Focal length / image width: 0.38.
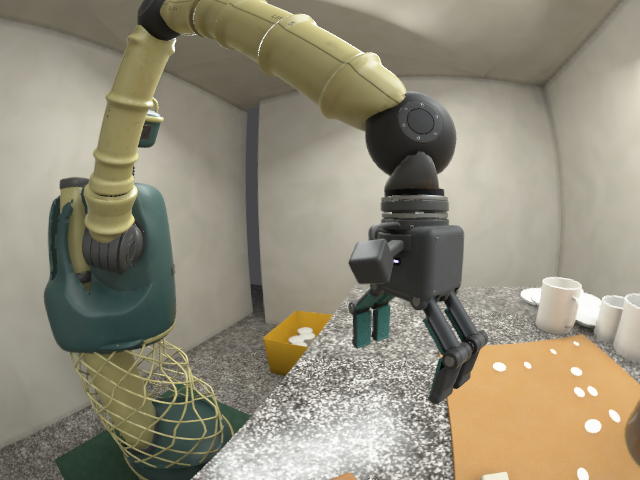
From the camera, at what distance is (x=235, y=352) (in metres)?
1.79

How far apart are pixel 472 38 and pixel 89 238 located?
2170 mm

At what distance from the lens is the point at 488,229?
64.52 inches

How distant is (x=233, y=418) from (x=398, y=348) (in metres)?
1.09

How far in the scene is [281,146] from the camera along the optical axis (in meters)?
2.16

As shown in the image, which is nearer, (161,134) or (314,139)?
(161,134)

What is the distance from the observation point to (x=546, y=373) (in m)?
0.32

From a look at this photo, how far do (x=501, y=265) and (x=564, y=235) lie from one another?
700 millimetres

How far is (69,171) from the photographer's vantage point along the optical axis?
816 millimetres

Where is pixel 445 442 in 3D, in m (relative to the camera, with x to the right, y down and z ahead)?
(0.201, 0.324, 0.254)

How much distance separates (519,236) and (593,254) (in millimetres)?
695

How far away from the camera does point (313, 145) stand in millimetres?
2058

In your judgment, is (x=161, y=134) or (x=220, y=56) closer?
(x=220, y=56)

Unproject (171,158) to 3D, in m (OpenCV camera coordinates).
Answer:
(-1.168, -0.641, 1.587)

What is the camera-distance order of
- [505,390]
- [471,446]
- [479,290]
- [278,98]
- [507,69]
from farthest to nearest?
[278,98] > [507,69] > [479,290] > [505,390] > [471,446]

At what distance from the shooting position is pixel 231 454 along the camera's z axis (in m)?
0.25

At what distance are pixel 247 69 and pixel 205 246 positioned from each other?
157.5cm

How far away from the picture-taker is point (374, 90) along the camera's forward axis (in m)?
0.17

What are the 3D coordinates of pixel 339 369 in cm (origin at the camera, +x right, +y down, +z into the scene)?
(4.6, 30.3, 51.1)

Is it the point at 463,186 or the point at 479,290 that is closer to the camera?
the point at 479,290

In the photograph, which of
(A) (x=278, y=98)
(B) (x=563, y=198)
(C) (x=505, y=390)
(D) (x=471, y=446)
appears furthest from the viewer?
(A) (x=278, y=98)

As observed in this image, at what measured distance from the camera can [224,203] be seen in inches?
88.43

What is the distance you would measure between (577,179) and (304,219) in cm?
242.2
